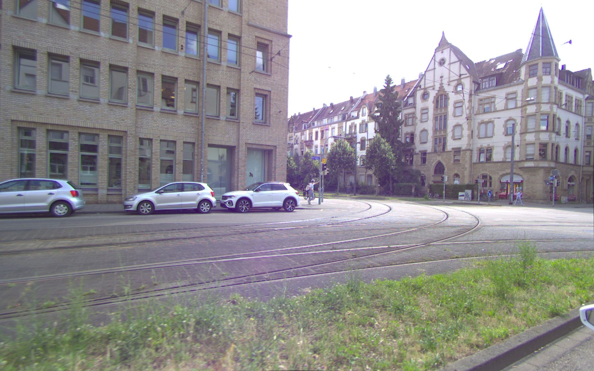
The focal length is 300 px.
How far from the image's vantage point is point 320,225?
1050 cm

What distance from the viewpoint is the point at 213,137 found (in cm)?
1872

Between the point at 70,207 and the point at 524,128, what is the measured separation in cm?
4912

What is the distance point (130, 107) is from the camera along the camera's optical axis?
16319 millimetres

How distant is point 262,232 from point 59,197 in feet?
28.2

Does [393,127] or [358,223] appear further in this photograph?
[393,127]

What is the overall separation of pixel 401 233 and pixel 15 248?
937 centimetres

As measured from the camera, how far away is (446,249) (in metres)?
7.12

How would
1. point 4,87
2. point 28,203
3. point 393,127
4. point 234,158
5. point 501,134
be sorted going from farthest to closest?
point 393,127 > point 501,134 > point 234,158 > point 4,87 > point 28,203

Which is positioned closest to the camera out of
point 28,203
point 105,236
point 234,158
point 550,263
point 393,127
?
point 550,263

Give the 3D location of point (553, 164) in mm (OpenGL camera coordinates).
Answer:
(34697, 3014, -41580)

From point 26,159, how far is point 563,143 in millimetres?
58902

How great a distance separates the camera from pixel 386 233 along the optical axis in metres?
9.16

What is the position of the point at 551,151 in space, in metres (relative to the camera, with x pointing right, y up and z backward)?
(33.17, 4.67, -40.14)

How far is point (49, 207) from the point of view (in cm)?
1127

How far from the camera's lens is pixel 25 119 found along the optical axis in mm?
14291

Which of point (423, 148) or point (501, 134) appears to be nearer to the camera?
point (501, 134)

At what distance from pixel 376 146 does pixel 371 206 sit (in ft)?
78.1

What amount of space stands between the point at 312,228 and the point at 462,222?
6814 mm

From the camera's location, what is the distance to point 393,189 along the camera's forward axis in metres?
51.2

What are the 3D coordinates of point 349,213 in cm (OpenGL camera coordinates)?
(247, -125, -1511)

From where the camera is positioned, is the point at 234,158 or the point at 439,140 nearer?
the point at 234,158

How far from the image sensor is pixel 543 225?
12266mm
